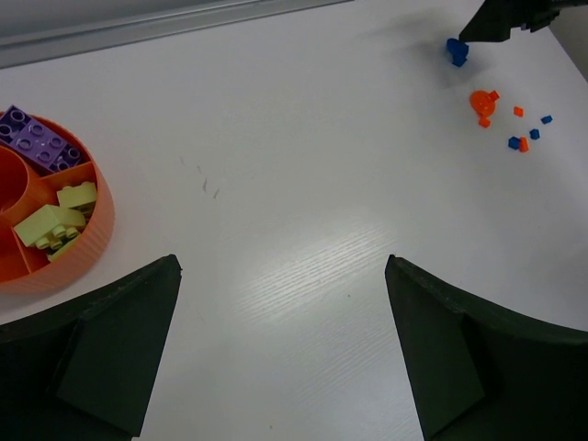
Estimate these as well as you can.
gripper pushed 0.07 m where it points... still short of the yellow-green lego at (51, 224)?
Yes.
In this wrist-cam shot, is the orange bowl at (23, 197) on the left or the right side of the fingers?
left
Right or left: which way to slide the gripper toward the yellow-green lego at (51, 224)?
left
How much more forward travel do the fingers need to be level with the orange bowl? Use m. Digits only.
0.105
